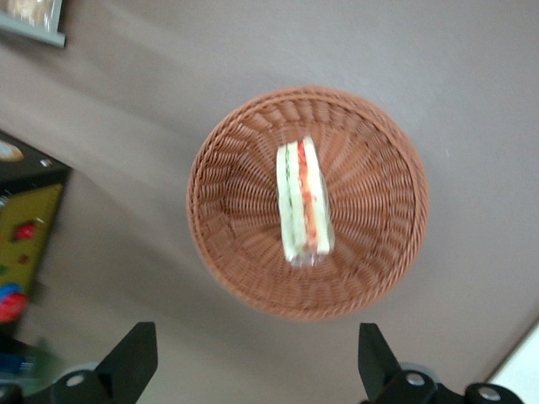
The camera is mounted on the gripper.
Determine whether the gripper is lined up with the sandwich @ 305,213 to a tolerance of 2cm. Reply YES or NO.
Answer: NO
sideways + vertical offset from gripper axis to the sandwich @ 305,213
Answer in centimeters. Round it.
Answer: You'd move 3cm right and 2cm up.
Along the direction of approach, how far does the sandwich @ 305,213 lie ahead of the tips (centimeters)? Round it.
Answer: 21cm or so.
